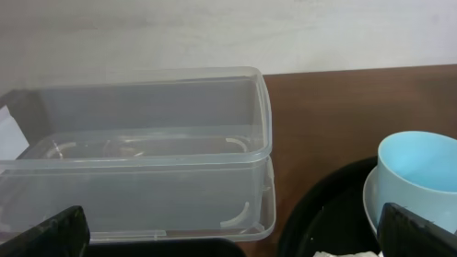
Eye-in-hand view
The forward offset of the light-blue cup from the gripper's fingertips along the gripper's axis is 14.4 cm.
